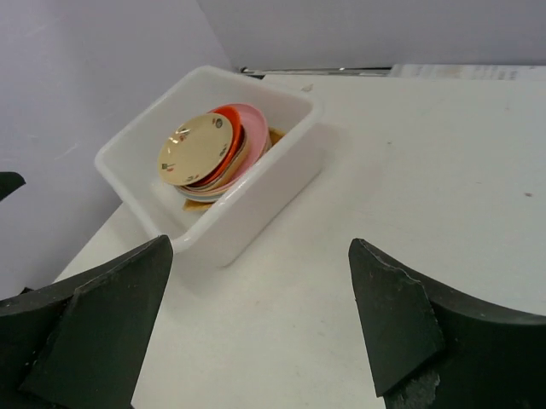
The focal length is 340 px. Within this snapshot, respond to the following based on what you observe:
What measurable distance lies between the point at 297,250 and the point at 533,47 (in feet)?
1.618

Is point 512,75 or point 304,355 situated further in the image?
point 512,75

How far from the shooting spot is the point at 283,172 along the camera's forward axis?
492 mm

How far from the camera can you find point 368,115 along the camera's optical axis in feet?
1.996

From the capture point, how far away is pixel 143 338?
120 millimetres

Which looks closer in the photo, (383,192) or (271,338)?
(271,338)

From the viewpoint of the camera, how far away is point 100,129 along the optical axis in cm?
72.5

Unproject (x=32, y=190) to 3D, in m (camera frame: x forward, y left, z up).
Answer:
(0.659, 0.480, 0.038)

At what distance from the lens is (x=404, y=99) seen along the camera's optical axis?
59.8 cm

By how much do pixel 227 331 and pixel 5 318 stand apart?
0.432 m

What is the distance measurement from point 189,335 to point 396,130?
0.463 m

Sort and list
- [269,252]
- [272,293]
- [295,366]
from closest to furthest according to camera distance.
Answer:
1. [295,366]
2. [272,293]
3. [269,252]

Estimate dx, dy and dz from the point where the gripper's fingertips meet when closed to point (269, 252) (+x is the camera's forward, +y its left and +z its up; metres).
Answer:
(0.365, 0.000, -0.050)

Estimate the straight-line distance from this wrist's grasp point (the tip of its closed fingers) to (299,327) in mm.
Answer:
310

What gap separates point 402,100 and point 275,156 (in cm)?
29.8

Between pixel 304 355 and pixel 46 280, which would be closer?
pixel 304 355

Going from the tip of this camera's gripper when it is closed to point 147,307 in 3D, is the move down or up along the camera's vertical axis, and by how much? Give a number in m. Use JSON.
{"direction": "down", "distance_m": 0.019}

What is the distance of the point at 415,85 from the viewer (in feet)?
1.996

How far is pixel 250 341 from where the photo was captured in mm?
442

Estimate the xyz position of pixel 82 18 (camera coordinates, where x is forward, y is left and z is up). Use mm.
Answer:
(649, 376, 377)

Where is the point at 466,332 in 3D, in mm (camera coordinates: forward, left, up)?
(60, -35, -23)

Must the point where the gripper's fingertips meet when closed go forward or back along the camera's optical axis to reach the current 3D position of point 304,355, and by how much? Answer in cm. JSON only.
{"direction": "forward", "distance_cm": 25.4}

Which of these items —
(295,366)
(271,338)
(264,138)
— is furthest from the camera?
(264,138)

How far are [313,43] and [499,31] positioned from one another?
0.359 m

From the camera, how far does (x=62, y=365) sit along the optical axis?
0.074m

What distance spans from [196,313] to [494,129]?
520 millimetres

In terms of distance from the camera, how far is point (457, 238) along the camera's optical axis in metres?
0.414
